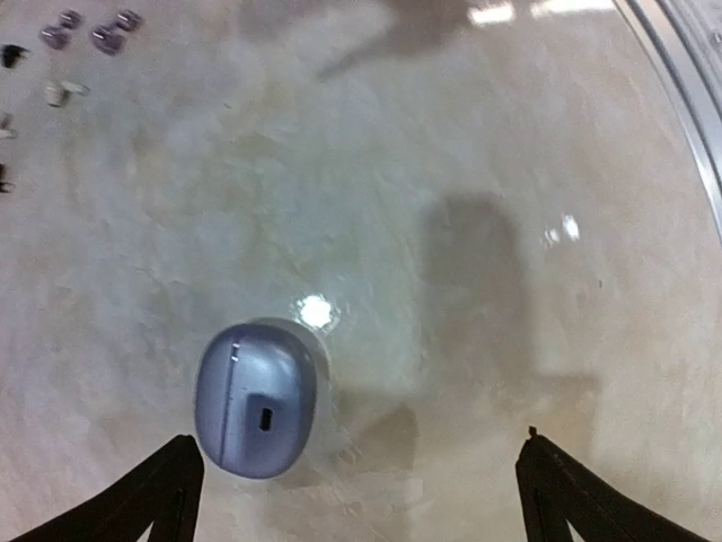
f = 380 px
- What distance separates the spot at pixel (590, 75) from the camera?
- It's about 15.1 centimetres away.
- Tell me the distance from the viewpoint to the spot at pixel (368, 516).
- About 15.0 centimetres from the camera.
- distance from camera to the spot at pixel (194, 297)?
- Depth: 16.0 centimetres.
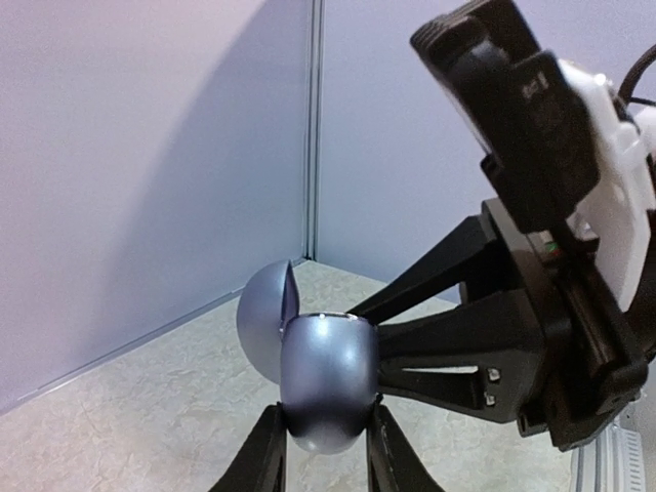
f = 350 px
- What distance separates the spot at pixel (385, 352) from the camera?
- It's about 11.4 centimetres away.
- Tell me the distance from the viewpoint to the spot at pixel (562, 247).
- About 9.8 centimetres from the camera.
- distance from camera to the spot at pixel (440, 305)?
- Depth: 74.3 centimetres.
